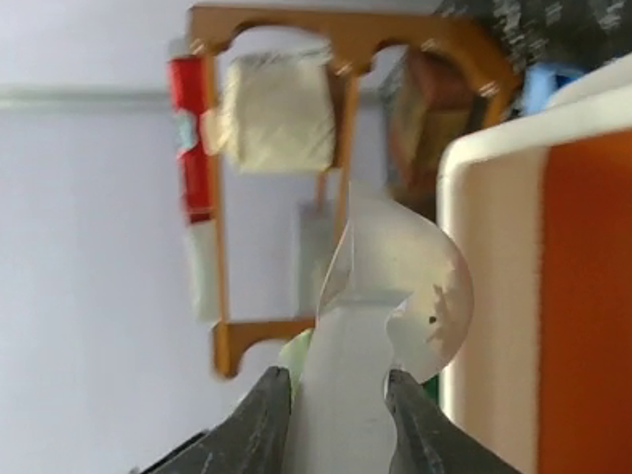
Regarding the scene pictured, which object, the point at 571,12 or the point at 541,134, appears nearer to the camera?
the point at 541,134

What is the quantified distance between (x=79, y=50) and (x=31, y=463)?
67.0 cm

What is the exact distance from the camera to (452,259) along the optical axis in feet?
0.58

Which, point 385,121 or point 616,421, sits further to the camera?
point 385,121

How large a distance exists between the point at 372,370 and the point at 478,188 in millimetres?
208

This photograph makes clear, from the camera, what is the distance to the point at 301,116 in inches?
25.16

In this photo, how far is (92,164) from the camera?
1.09 metres

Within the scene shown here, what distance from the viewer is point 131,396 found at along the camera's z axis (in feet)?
3.52

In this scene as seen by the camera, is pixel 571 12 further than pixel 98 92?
No

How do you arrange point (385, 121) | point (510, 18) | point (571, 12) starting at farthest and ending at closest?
point (385, 121)
point (510, 18)
point (571, 12)

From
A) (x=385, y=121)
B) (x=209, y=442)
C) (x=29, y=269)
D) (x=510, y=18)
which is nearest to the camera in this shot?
(x=209, y=442)

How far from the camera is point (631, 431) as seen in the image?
0.35m

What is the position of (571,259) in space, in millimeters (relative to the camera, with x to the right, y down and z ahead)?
(144, 13, 346)

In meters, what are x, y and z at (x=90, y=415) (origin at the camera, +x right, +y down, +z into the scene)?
(-0.382, 0.304, 1.065)

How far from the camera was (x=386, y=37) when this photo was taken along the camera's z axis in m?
0.66

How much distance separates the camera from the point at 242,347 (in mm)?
918

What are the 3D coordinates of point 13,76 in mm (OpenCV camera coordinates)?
(-448, -237, 987)

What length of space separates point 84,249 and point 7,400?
11.13 inches

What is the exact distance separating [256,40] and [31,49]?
0.39 meters

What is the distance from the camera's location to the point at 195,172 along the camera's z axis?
0.73 m

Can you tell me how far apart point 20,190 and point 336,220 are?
58.7cm

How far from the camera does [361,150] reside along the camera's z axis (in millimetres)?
1158

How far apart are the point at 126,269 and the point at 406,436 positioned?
1043 millimetres
